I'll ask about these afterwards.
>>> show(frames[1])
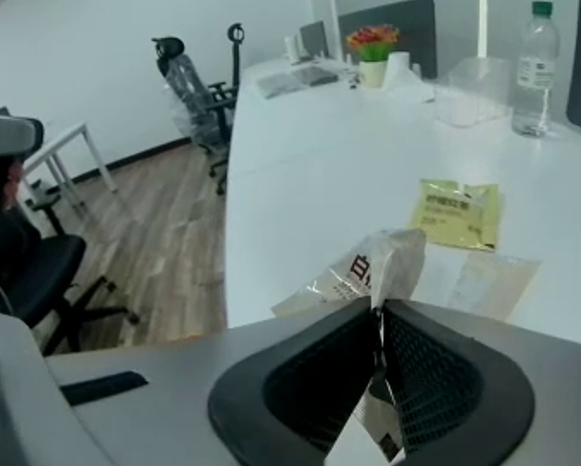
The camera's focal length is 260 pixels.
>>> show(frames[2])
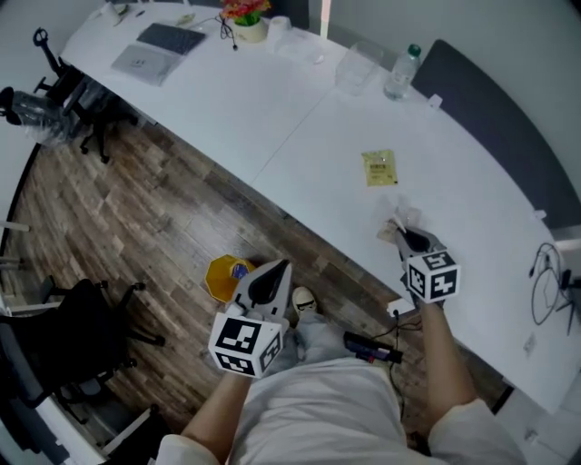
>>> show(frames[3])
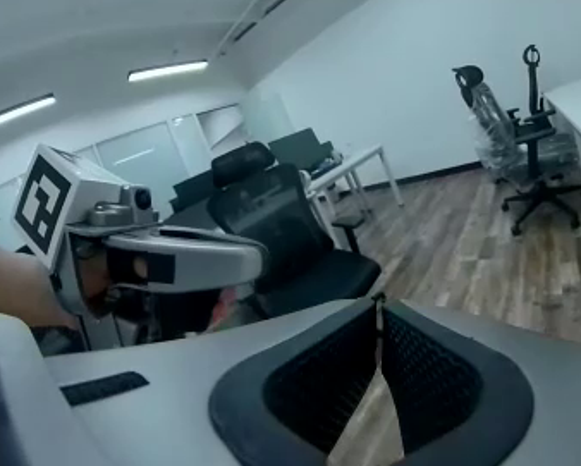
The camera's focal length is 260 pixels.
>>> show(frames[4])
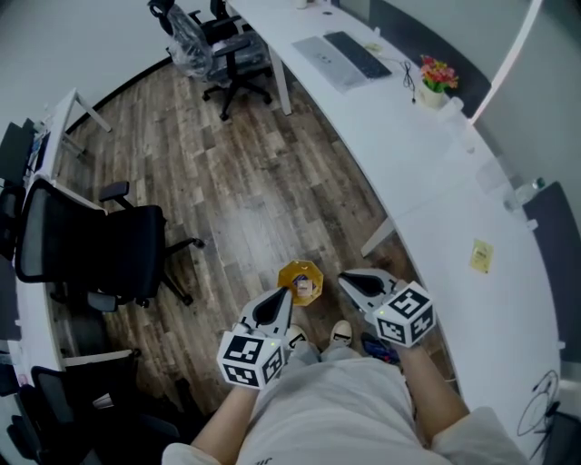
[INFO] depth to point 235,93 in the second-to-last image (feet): 14.8
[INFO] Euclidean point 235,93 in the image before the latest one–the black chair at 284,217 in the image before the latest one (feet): 13.3
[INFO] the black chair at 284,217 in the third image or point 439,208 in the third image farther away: point 439,208 in the third image
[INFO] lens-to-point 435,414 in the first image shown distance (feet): 0.2
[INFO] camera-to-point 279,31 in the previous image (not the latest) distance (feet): 11.4
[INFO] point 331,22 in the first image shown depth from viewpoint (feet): 6.1
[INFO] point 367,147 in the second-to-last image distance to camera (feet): 11.1
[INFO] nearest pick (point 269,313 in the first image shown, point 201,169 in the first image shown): point 269,313 in the first image shown
